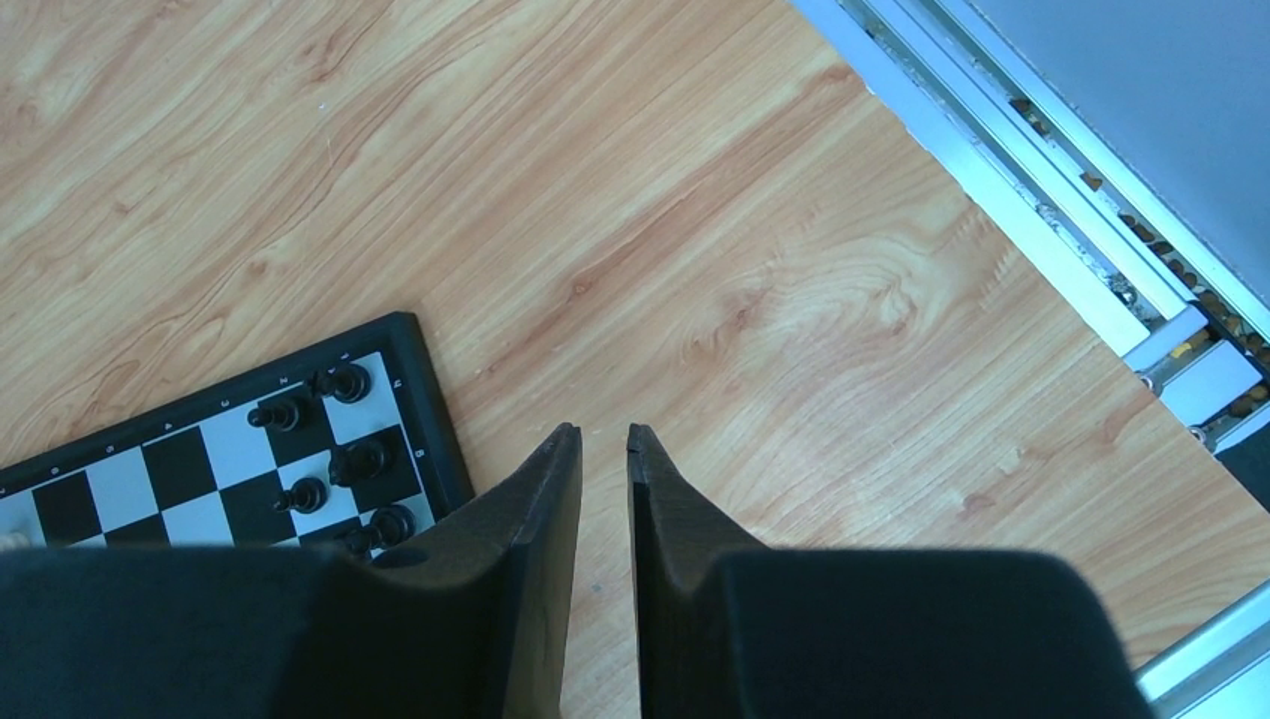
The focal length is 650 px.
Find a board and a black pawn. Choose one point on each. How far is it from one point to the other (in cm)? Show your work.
Board: at (174, 480), depth ≈ 29.4 cm
Black pawn: at (301, 501), depth ≈ 27.7 cm
Offset in the image plane ≈ 6.9 cm
Depth offset = 29.4 - 27.7 = 1.7 cm
Straight-line distance = √(offset in the image plane² + depth offset²) = √(6.9² + 1.7²) = 7.1 cm
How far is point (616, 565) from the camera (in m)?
0.278
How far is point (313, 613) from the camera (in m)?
0.032
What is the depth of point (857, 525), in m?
0.263
